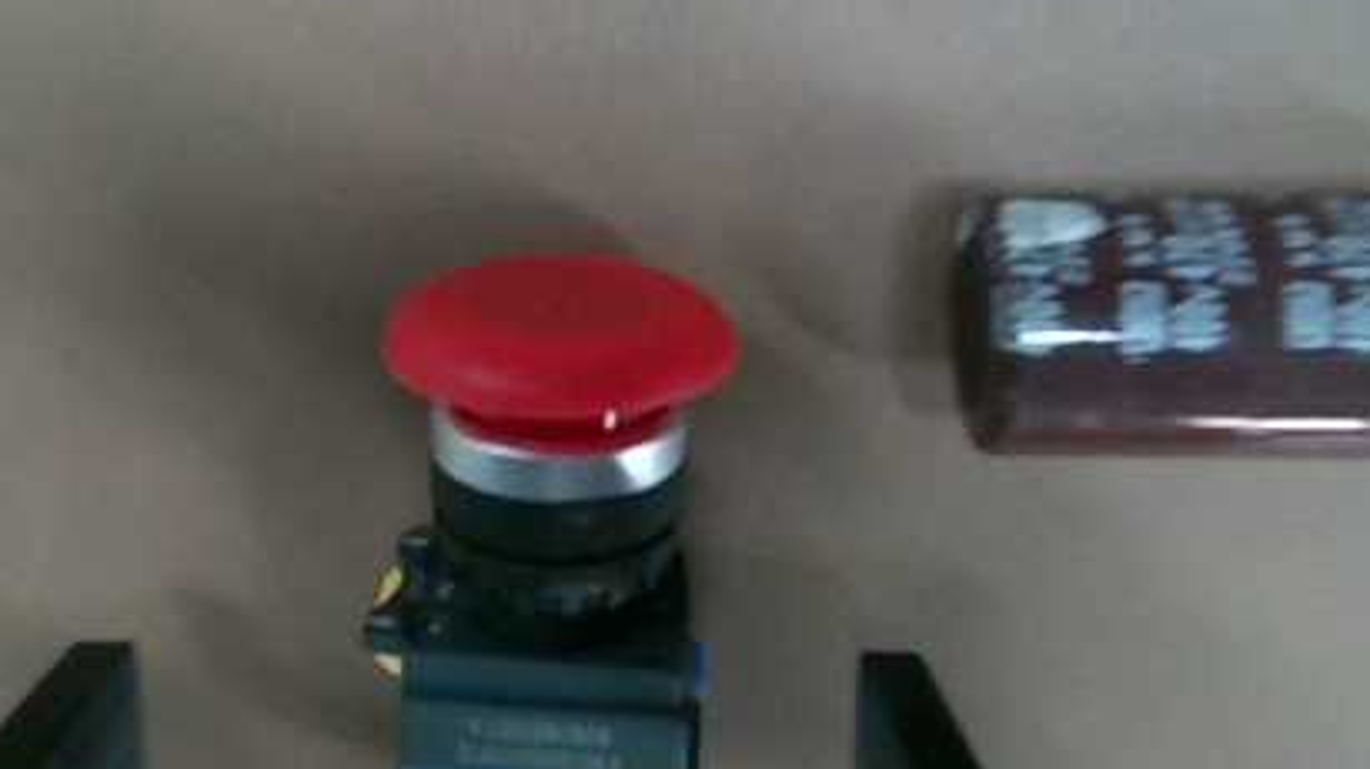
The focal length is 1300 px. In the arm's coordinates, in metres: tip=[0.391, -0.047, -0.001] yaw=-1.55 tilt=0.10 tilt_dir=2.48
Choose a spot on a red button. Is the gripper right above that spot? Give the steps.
Red button: pixel (553, 583)
Where the gripper would land: (511, 690)
Gap right in the picture ≈ 0.007 m
Gap up in the picture ≈ 0.024 m
Picture right, in the arm's axes = (cos(yaw), sin(yaw)) = (cos(-1.55), sin(-1.55)) = (0.021, -1.000)
Picture up, in the arm's axes = (-sin(yaw), cos(yaw)) = (1.000, 0.021)
Move = gap right * picture right + gap up * picture up = 0.007 * (0.021, -1.000) + 0.024 * (1.000, 0.021) = (0.024, -0.006) m
New position = tip + move = (0.391, -0.047) + (0.024, -0.006) = (0.415, -0.053) m
Distance to move = sqrt(0.024^2 + (-0.006)^2) = 0.025 m
Lined up (within 0.02 m)? 0.025 >= 0.02, so no
